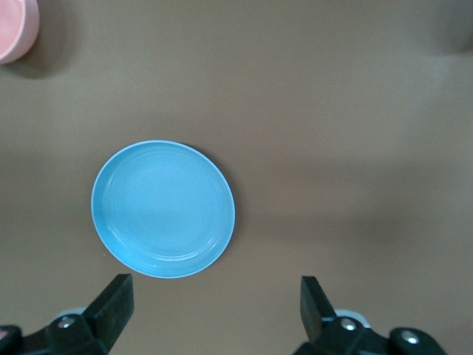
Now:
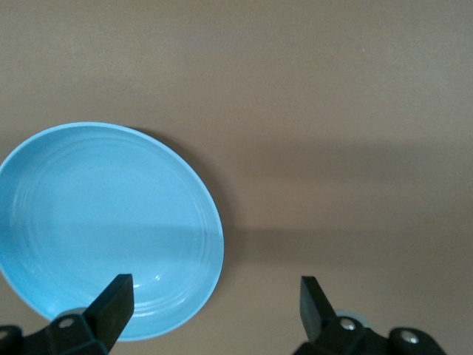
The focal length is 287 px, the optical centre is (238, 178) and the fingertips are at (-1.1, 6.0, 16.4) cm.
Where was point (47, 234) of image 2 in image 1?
[124, 209]
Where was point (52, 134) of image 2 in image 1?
[133, 147]
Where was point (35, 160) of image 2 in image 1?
[121, 162]
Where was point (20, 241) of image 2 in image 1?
[107, 214]
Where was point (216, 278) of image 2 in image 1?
[228, 241]
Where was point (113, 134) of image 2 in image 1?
[169, 147]
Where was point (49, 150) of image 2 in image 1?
[130, 156]
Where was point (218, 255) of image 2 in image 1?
[230, 227]
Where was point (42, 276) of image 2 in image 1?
[119, 237]
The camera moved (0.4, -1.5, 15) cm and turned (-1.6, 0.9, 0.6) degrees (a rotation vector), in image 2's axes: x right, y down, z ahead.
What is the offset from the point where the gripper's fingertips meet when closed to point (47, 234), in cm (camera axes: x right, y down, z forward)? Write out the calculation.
Match in image 1: (124, 209)
Lens distortion: small
Without the rotation = (124, 209) rotated by (1.6, -0.9, -0.6) degrees = (119, 202)
Parallax in x = 119 − 47 = 72 px
Pixels from centre = 119 − 238 = -119 px
Depth = (focal length × move right − pixels from centre × move ahead) ÷ parallax = (287 × 0.4 − (-119) × 15) ÷ 72 = (114.8 − (-1785)) ÷ 72 = 1899.8 ÷ 72 = 26.4 cm
Right of the camera ≈ -17.8 cm
Down from the camera ≈ 5.2 cm
Offset = (right, down, depth) − fingertips = (-17.8, 5.2, 26.4) − (-1.1, 6.0, 16.4) = (-16.7, -0.8, 10.0) cm
If I closed now, would that point be between the fingertips? no
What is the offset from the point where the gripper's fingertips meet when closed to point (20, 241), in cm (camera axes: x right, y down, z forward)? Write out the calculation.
Match in image 1: (107, 214)
Lens distortion: small
Without the rotation = (107, 214) rotated by (1.6, -0.9, -0.6) degrees = (102, 208)
Parallax in x = 102 − 20 = 82 px
Pixels from centre = 102 − 238 = -136 px
Depth = (focal length × move right − pixels from centre × move ahead) ÷ parallax = (287 × 0.4 − (-136) × 15) ÷ 82 = (114.8 − (-2040)) ÷ 82 = 2154.8 ÷ 82 = 26.3 cm
Right of the camera ≈ -20.3 cm
Down from the camera ≈ 5.8 cm
Offset = (right, down, depth) − fingertips = (-20.3, 5.8, 26.3) − (-1.1, 6.0, 16.4) = (-19.2, -0.2, 9.9) cm
If I closed now, would that point be between the fingertips? no
